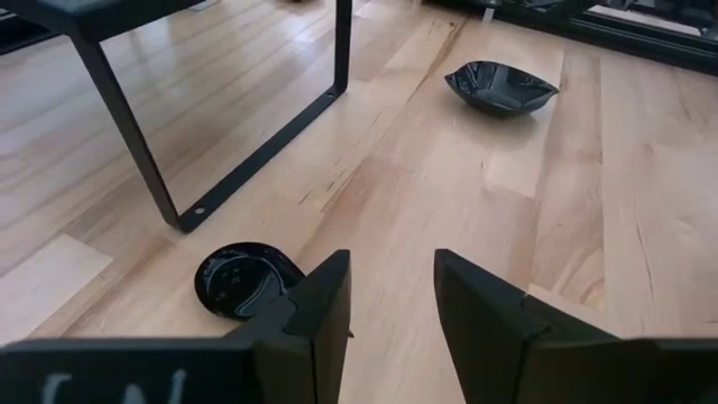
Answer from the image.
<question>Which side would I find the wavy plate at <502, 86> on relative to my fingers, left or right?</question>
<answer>right</answer>
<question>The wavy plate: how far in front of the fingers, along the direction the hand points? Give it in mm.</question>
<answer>about 284 mm</answer>
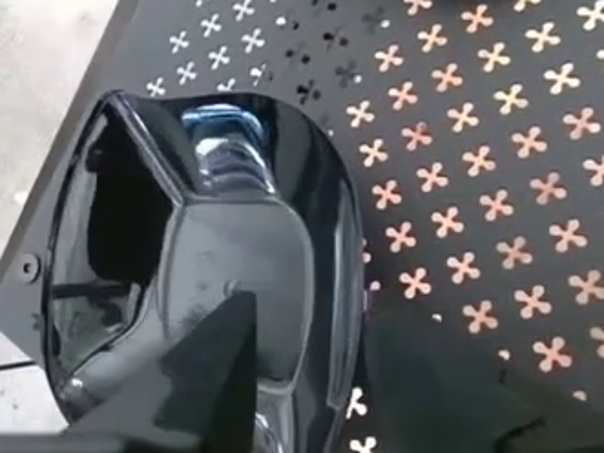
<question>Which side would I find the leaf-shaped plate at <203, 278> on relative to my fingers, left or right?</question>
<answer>left</answer>
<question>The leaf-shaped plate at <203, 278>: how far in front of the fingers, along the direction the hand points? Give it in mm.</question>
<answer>about 7 mm</answer>
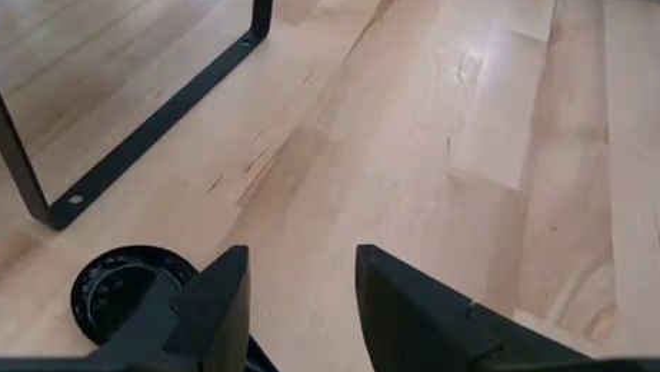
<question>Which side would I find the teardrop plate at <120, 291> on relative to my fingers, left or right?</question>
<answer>left</answer>
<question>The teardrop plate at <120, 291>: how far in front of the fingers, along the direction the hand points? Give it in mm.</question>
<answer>about 73 mm</answer>
